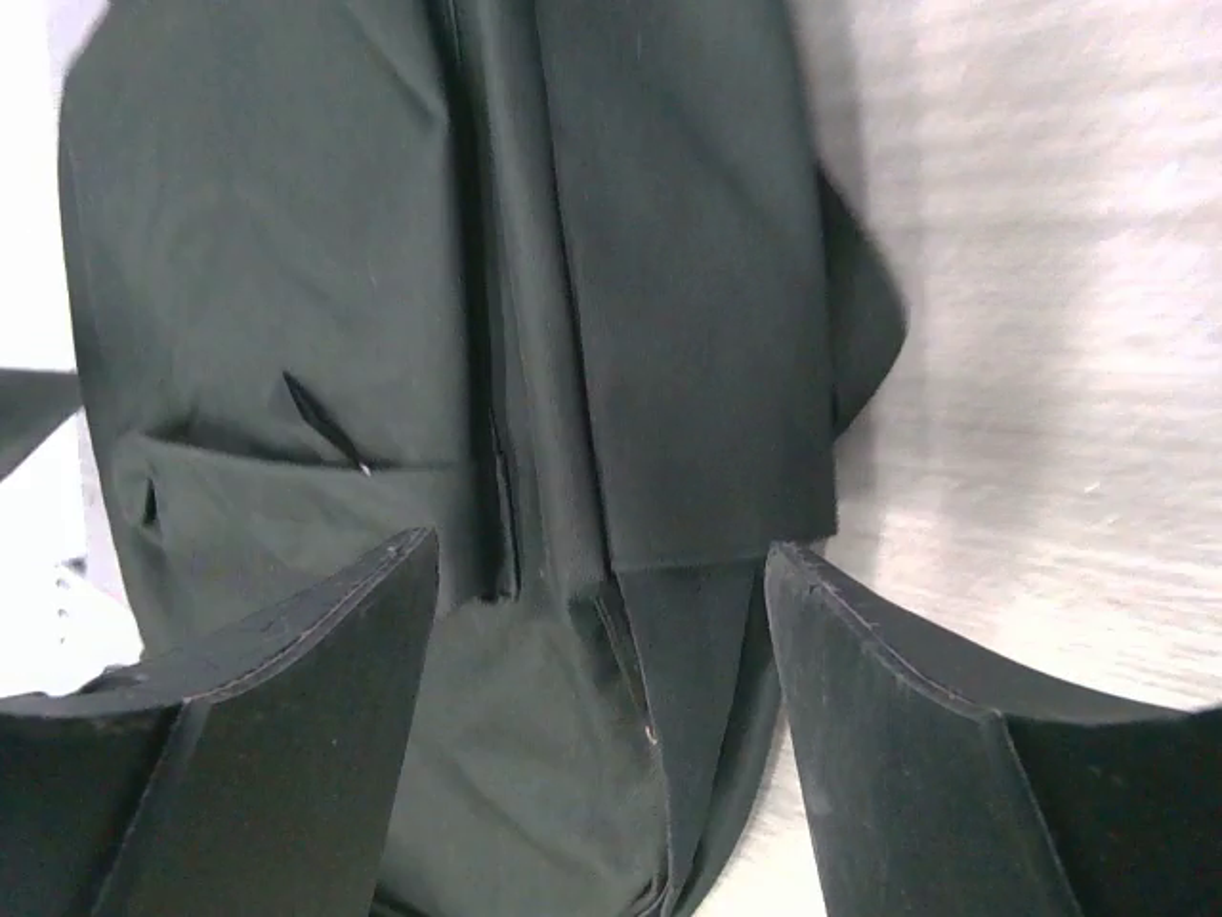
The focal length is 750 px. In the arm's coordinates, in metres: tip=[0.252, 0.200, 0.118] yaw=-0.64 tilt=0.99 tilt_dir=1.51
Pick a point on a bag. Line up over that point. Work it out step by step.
Bag: pixel (468, 268)
Going straight down, the gripper lands at: (741, 511)
Offset right in the picture ≈ -0.061 m
Offset up in the picture ≈ 0.062 m
Picture right, in the arm's axes = (cos(yaw), sin(yaw)) = (cos(-0.64), sin(-0.64)) = (0.802, -0.597)
Picture up, in the arm's axes = (-sin(yaw), cos(yaw)) = (0.597, 0.802)
Move = offset right × picture right + offset up × picture up = -0.061 × (0.802, -0.597) + 0.062 × (0.597, 0.802) = (-0.012, 0.086) m
Goal = tip + move = (0.252, 0.200) + (-0.012, 0.086) = (0.240, 0.286) m
Length of the move = √((-0.012)² + 0.086²) = 0.087 m
Lined up before the move (within 0.02 m)? 0.087 ≥ 0.02, so no
